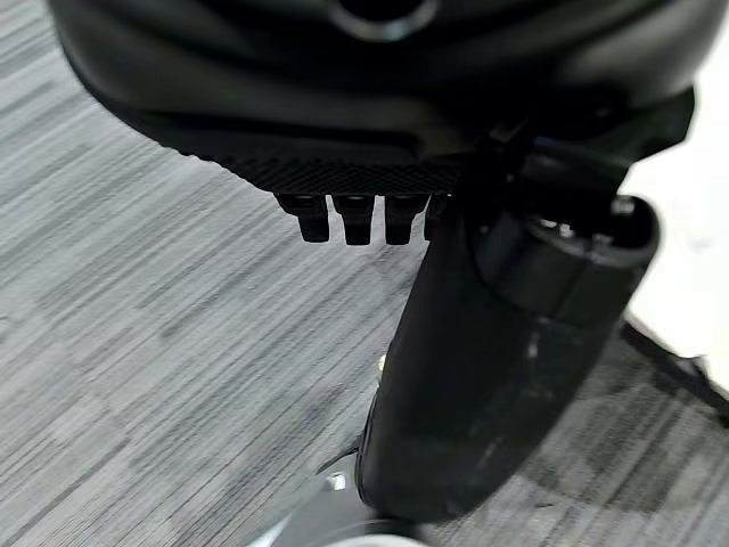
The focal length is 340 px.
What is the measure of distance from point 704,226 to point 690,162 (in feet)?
0.197

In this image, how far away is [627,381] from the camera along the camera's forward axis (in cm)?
59.0

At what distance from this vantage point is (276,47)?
0.041 metres

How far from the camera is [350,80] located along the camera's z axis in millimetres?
45

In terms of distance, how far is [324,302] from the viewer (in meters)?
0.605

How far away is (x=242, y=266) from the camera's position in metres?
0.620

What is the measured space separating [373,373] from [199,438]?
0.929 ft

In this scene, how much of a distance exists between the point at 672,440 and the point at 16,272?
115.0cm

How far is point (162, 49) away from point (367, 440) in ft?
0.274

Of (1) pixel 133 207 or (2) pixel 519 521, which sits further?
(1) pixel 133 207

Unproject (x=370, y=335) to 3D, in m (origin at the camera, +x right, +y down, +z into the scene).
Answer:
(-0.022, 0.084, 0.592)

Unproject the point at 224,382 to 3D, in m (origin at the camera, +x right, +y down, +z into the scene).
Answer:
(-0.256, 0.154, 0.557)

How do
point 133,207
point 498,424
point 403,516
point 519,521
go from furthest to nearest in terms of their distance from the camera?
point 133,207 > point 519,521 > point 403,516 > point 498,424

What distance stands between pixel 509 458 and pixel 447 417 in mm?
13

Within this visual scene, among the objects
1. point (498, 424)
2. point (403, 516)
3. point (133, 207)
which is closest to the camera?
point (498, 424)

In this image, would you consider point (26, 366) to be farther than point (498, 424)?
Yes

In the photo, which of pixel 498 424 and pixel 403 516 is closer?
pixel 498 424

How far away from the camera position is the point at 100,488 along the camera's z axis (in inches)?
19.82

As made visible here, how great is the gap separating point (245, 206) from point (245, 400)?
35.3 centimetres

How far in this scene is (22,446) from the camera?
0.513m

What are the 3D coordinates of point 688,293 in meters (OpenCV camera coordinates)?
(0.217, 0.005, 0.247)

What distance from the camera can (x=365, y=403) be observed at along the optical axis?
0.558m

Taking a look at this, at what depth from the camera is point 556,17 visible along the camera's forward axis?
1.54 inches
